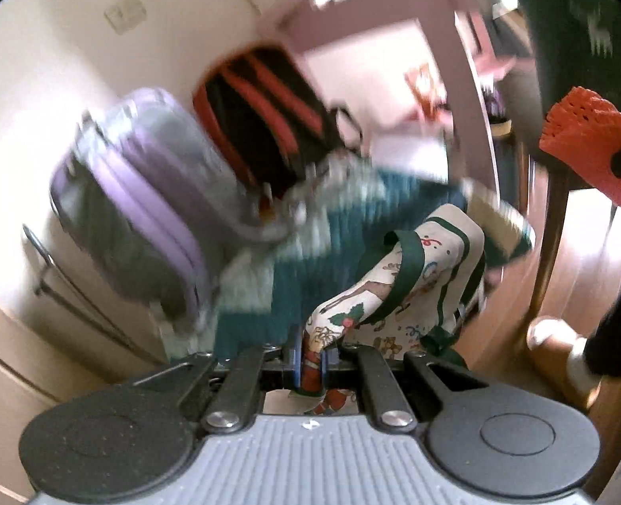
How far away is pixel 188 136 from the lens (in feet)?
1.567

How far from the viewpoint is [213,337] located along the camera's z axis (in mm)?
487

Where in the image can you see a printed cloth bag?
(396,290)

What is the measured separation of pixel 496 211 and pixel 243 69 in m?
0.612

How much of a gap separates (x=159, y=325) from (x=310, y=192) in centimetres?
45.0

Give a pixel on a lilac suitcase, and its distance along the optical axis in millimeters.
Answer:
(127, 202), 391 millimeters

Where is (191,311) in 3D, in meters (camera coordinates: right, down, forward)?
(-0.223, 0.109, 0.517)

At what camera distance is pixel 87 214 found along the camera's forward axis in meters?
0.398

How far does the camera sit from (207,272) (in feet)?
1.708

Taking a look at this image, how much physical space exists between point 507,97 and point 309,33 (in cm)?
44.6

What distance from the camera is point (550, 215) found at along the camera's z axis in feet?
1.226

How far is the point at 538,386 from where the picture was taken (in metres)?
0.452

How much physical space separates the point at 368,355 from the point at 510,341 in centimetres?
67.0

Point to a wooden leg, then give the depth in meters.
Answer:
(547, 258), 0.440 meters

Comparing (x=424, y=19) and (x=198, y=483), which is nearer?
(x=198, y=483)

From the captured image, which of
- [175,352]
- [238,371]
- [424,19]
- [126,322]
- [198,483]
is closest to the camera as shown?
[198,483]

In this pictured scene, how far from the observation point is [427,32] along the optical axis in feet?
1.094

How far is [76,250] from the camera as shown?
535 millimetres

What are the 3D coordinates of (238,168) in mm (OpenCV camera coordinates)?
(-158, -186, 624)

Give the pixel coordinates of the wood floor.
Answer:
[583,274]

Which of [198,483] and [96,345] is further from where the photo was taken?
[96,345]
